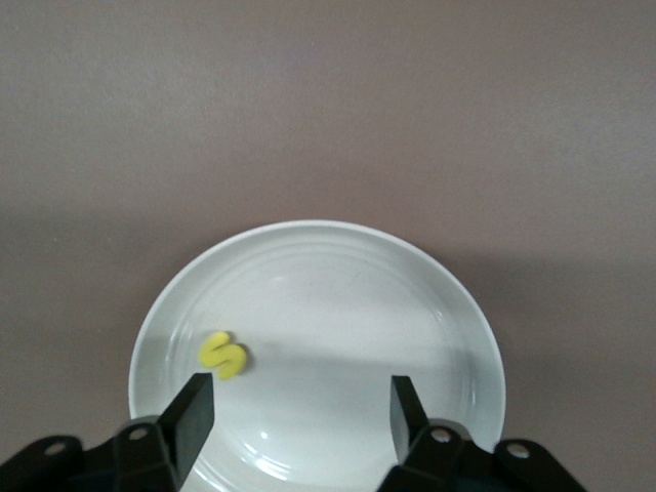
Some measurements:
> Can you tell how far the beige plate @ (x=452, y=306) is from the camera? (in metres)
~0.21 m
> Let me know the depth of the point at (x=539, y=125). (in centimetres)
~21 cm
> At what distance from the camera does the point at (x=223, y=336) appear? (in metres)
~0.22 m
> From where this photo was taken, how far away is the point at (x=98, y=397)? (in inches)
~9 in
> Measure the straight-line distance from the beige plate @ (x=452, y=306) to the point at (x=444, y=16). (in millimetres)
~148 mm
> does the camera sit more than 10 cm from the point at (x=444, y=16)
yes
